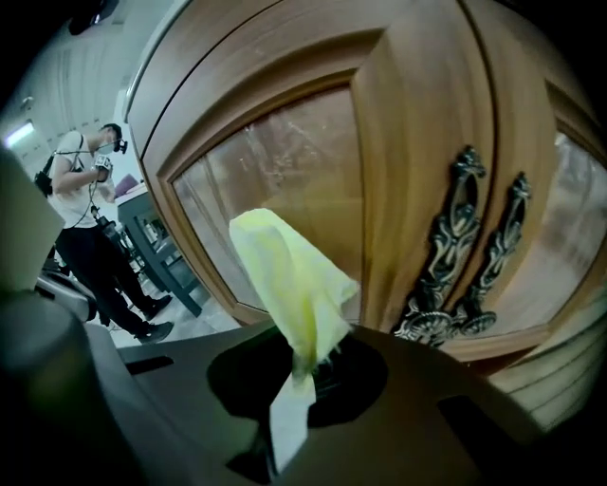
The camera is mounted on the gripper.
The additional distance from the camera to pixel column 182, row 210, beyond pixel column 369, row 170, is 2.8 inches.
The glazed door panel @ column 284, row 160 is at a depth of 2.3 inches.
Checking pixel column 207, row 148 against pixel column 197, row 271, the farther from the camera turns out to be pixel column 197, row 271.
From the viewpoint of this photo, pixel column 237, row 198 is 3.2 inches away.
